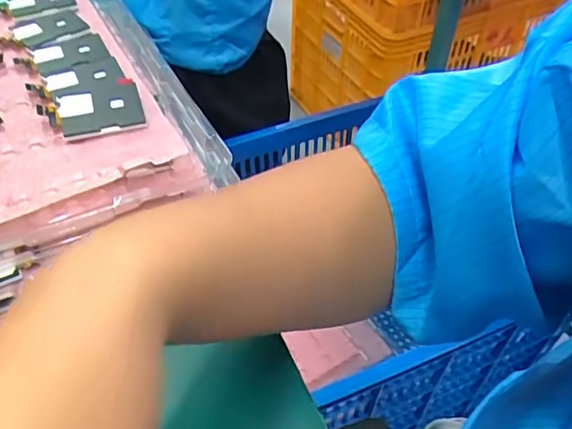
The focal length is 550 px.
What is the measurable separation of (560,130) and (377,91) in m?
1.104

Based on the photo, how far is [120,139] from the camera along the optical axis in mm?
302

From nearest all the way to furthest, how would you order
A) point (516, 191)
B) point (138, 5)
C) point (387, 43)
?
point (516, 191) < point (138, 5) < point (387, 43)

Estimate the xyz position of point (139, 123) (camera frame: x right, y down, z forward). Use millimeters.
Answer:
(-83, -52, 309)

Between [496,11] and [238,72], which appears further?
[496,11]

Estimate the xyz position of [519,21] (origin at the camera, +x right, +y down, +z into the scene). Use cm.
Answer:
(61.3, -50.8, 148.0)

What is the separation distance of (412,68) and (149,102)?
110.0 centimetres

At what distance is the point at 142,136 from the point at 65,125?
43mm

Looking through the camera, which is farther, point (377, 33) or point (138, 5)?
point (377, 33)

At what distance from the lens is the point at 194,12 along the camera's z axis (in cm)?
81.1

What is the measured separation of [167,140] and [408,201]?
0.133 metres

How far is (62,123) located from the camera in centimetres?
30.2

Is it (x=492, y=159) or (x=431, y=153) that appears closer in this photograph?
(x=492, y=159)

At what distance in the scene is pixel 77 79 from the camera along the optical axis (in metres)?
0.336

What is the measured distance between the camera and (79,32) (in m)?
0.373

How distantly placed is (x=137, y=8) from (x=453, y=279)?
0.717 metres

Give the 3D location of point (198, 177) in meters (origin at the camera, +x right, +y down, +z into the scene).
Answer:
(-0.048, -0.020, 0.299)

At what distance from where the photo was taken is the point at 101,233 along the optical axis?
179mm

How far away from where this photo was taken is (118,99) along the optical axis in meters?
0.315

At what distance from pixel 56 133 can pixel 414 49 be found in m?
1.096

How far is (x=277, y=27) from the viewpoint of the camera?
2473 millimetres

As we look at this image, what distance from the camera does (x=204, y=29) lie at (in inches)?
32.90

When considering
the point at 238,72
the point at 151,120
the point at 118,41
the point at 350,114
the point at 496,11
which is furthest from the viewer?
the point at 496,11
